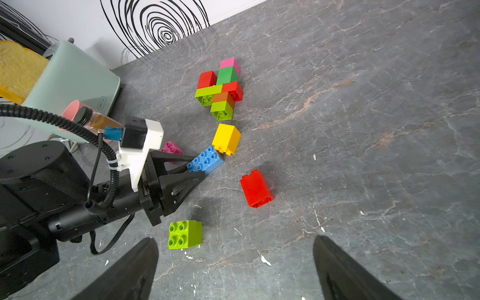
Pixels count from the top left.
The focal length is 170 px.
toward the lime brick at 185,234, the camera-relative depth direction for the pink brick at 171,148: closer
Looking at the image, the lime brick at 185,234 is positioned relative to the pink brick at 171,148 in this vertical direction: down.
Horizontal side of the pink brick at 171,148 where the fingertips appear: right
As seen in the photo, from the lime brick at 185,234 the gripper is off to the right.
